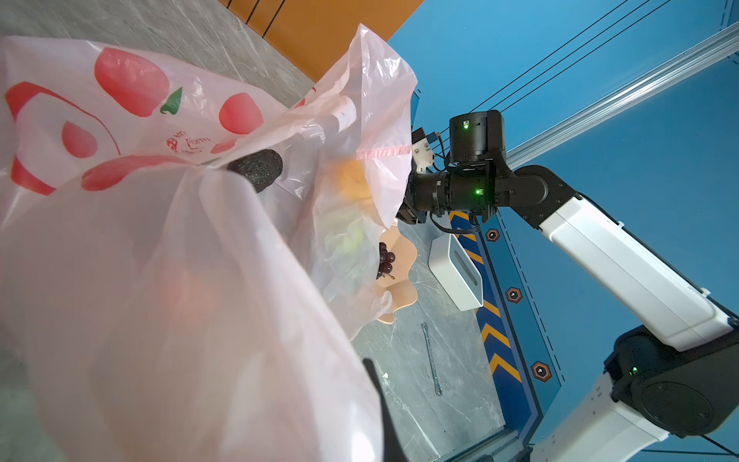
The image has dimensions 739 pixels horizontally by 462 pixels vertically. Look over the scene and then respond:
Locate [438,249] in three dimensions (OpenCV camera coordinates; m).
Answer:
(0.212, 0.058, 0.708)

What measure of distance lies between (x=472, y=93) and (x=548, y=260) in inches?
19.96

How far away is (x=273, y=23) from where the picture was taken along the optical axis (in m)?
0.537

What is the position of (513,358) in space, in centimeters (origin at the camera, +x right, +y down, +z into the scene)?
(44.5, 35.9, 75.1)

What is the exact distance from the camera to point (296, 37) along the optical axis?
56.1cm

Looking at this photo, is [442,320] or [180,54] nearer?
[180,54]

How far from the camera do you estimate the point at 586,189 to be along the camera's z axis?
2.473 ft

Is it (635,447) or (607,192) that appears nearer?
(635,447)

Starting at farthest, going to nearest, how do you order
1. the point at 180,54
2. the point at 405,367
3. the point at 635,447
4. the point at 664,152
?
the point at 664,152 > the point at 405,367 > the point at 180,54 > the point at 635,447

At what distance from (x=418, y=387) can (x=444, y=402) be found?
91 mm

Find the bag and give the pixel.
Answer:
(160,280)

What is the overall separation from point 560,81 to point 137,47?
0.927 metres

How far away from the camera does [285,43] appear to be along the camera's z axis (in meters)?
0.568

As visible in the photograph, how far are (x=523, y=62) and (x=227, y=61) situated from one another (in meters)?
0.689

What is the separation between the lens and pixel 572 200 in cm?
29.4

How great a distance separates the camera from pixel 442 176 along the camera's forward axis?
38.7 cm

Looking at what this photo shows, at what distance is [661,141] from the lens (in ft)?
2.203

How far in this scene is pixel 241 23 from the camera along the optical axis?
1.633 ft
